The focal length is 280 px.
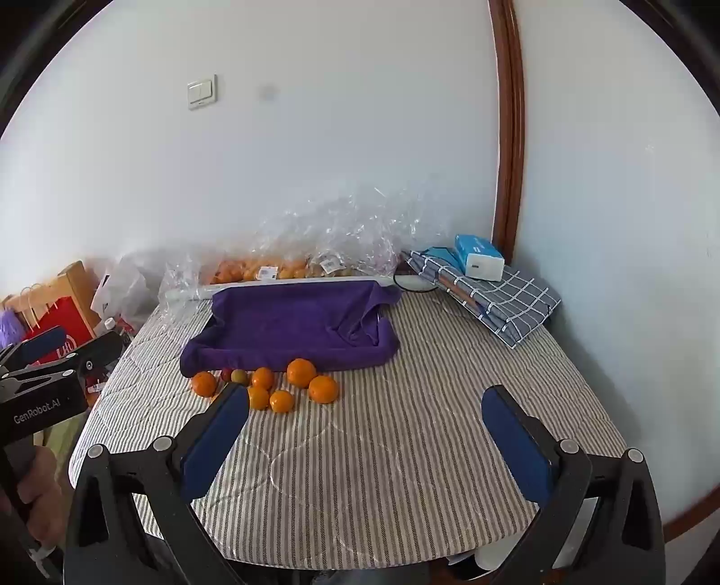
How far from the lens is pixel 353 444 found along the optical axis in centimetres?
31.1

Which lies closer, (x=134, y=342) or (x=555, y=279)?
(x=134, y=342)

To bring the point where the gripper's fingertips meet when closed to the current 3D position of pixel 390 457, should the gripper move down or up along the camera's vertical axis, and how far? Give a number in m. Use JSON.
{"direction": "down", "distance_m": 0.144}

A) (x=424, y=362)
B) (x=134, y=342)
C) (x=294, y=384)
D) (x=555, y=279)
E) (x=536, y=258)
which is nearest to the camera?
(x=294, y=384)

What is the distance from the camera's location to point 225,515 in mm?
218

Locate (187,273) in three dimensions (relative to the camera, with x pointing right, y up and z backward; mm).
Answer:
(-404, 74, -535)

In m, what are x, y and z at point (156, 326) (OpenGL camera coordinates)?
(-0.489, -0.048, -0.513)

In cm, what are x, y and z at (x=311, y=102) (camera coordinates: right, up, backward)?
(-12.9, 48.7, -52.2)

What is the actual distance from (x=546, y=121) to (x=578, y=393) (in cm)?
59.8

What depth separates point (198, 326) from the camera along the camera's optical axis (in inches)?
20.23

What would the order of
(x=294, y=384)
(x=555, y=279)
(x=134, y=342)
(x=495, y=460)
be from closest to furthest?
(x=495, y=460) → (x=294, y=384) → (x=134, y=342) → (x=555, y=279)

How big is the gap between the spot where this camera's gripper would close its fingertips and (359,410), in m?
0.25

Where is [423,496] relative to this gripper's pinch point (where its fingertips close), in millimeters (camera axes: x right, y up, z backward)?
(63, -174, -121)

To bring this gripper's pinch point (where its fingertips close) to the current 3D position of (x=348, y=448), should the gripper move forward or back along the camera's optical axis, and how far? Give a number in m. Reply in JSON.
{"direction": "forward", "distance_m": 0.176}

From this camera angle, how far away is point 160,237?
2.119ft

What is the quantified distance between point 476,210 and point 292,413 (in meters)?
0.69

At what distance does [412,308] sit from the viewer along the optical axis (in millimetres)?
549

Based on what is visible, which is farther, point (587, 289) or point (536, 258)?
point (536, 258)

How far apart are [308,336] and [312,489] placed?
270mm

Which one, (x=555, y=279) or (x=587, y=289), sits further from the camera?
(x=555, y=279)

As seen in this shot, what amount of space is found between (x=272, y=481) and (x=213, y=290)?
0.47 m

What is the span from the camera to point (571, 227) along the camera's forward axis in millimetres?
462

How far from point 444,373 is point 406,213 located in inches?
12.85

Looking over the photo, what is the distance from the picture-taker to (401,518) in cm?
23.0

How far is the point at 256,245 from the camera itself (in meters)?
0.67

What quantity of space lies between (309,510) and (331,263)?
0.51m

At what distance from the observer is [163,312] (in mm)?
495
